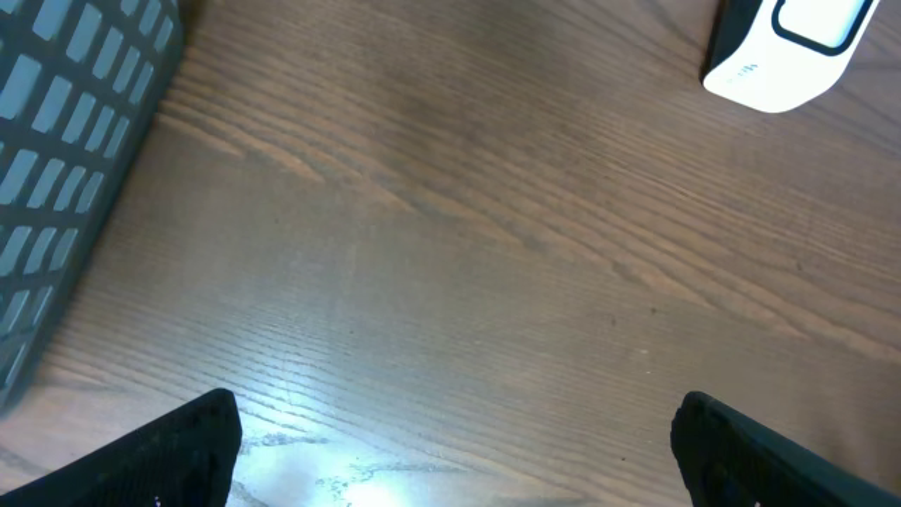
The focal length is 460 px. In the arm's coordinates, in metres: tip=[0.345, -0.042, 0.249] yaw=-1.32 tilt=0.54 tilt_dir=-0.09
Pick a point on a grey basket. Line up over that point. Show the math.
Grey basket: at (89, 49)
Going straight down, the gripper lands at: (385, 314)
Offset right in the picture ≈ -0.150 m
Offset up in the picture ≈ 0.135 m
Picture right, in the arm's axes = (cos(yaw), sin(yaw)) = (cos(-1.32), sin(-1.32)) = (0.248, -0.969)
Picture up, in the arm's axes = (-sin(yaw), cos(yaw)) = (0.969, 0.248)
Move = offset right * picture right + offset up * picture up = -0.150 * (0.248, -0.969) + 0.135 * (0.969, 0.248) = (0.094, 0.179) m
Goal = tip + move = (0.345, -0.042) + (0.094, 0.179) = (0.439, 0.137) m
Distance to move = sqrt(0.094^2 + 0.179^2) = 0.202 m
Lined up before the move (within 0.02 m)? 0.202 >= 0.02, so no
